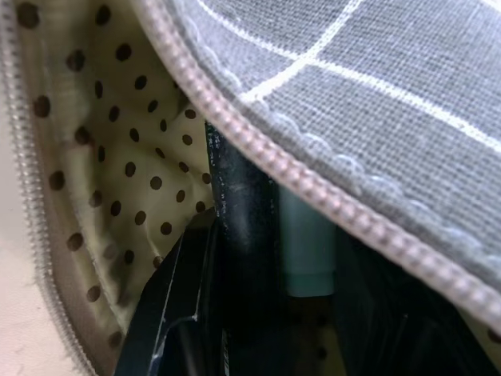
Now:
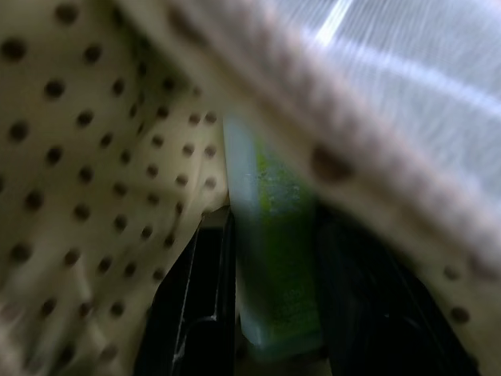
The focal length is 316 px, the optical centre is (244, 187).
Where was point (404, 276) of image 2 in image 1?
on the gripper
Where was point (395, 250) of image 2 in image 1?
on the gripper
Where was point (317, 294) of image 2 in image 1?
on the gripper
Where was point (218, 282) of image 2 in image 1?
on the gripper
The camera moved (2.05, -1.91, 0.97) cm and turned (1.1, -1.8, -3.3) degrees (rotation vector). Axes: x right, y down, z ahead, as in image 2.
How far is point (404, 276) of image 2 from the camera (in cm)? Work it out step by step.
In image 1: it moves with the camera, so can't triangulate
Estimated depth ≈ 6.6 cm
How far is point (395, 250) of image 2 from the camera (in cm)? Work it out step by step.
In image 1: it moves with the camera, so can't triangulate
Estimated depth ≈ 7.3 cm
